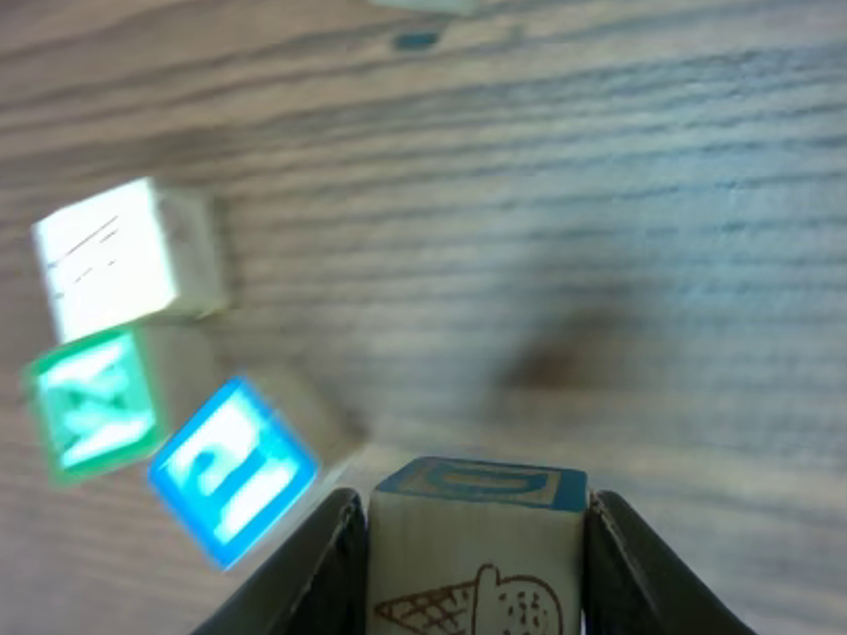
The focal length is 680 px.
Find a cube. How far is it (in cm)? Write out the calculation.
Location: (127, 378)
Endpoints: (104, 331), (145, 455)
Size in the image = √((145 − 104)² + (455 − 331)²) = 131 px
Real size ≈ 3.0 cm
Distance from the camera = focal length × real size / size in the image = 680 × 3.0 / 131 = 15.6 cm
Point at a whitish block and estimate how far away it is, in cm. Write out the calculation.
Location: (472, 521)
Endpoints: (371, 557), (580, 563)
Size in the image = √((580 − 371)² + (563 − 557)²) = 209 px
Real size ≈ 2.7 cm
Distance from the camera = focal length × real size / size in the image = 680 × 2.7 / 209 = 8.8 cm
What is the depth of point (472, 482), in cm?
9.8
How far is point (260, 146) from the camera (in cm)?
18.4
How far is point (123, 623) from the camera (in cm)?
18.4
